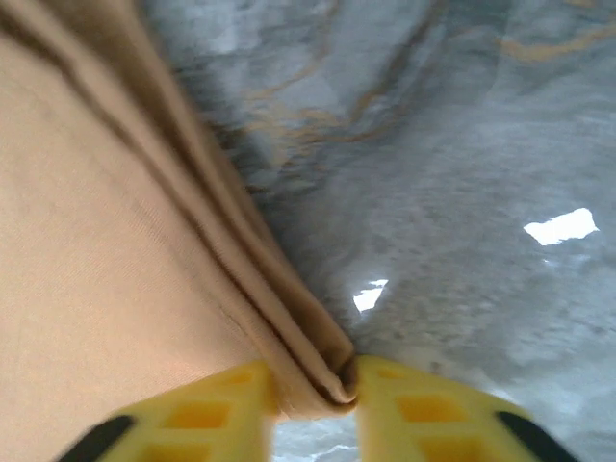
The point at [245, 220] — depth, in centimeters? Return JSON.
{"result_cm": 7.5}
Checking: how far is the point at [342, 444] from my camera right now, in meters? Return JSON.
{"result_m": 0.107}
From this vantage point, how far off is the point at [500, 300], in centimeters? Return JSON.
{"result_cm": 7.6}
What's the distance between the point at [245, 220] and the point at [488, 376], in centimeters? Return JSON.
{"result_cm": 6.5}
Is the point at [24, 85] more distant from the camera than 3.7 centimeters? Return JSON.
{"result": true}
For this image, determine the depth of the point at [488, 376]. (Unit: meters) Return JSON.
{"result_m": 0.085}
